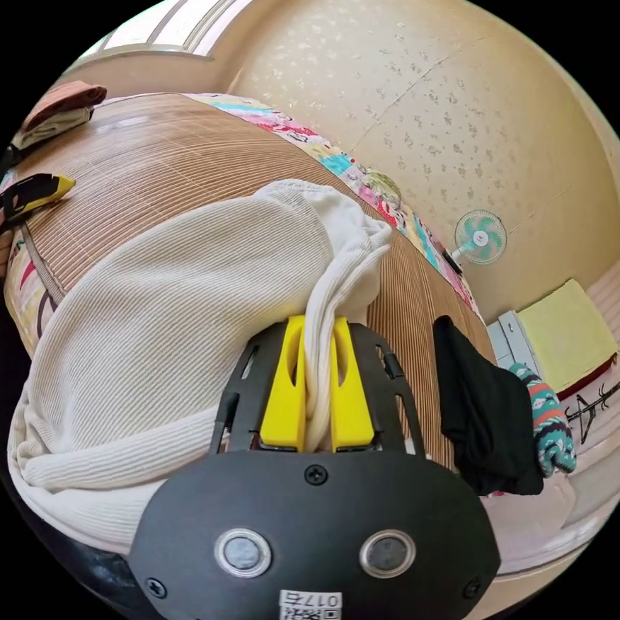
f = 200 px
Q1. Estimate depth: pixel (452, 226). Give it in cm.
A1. Looks like 116.3 cm.

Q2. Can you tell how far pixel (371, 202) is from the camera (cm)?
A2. About 76.5 cm.

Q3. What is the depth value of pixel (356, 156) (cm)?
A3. Pixel (356, 156) sits about 110.3 cm away.

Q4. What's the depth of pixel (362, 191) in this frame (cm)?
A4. 78.9 cm from the camera.

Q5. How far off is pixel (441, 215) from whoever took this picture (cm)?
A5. 115.1 cm or so.

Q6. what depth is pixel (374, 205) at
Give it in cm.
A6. Close to 76.8 cm.

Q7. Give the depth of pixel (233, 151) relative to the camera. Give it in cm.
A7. 33.1 cm or so.

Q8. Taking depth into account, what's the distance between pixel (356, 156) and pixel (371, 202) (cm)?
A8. approx 68.0 cm

